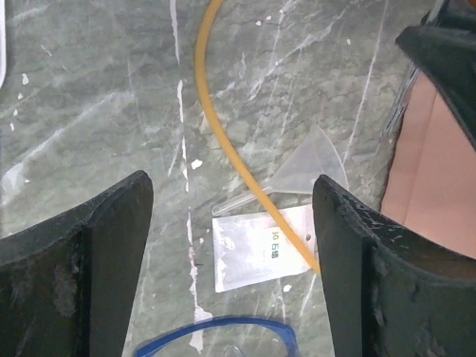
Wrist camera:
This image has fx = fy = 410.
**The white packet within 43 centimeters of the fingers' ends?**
Yes.

